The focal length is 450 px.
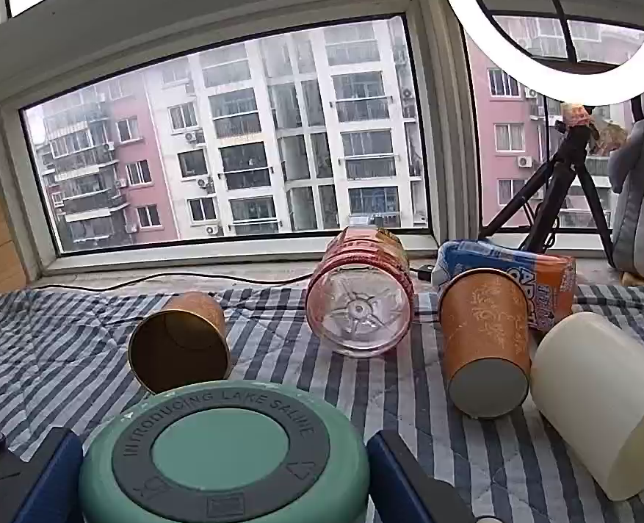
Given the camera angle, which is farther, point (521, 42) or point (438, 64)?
point (438, 64)

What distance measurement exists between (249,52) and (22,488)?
0.60 m

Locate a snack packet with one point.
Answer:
(514, 267)

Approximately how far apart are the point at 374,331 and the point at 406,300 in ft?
0.12

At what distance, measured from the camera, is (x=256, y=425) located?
113 mm

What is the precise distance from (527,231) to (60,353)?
579 mm

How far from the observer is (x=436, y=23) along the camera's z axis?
0.46 meters

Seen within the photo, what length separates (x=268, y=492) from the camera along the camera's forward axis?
0.09m

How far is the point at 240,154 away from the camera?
0.63m

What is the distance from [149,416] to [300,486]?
5.0 cm

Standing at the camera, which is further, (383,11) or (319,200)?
(319,200)

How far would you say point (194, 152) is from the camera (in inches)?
25.15

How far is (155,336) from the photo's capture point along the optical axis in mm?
309

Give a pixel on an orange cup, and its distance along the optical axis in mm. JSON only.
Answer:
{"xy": [485, 348], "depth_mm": 258}

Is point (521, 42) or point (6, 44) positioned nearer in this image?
point (521, 42)

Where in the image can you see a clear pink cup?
(360, 304)

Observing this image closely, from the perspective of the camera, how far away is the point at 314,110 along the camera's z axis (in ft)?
1.94

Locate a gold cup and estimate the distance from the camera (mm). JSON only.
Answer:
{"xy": [180, 341], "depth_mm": 320}

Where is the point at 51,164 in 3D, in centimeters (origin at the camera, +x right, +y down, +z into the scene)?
(-45.9, -18.3, 67.7)

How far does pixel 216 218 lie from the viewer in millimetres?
676

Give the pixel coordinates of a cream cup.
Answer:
(609,414)

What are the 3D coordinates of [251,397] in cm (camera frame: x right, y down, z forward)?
(-2.0, 3.9, 12.5)
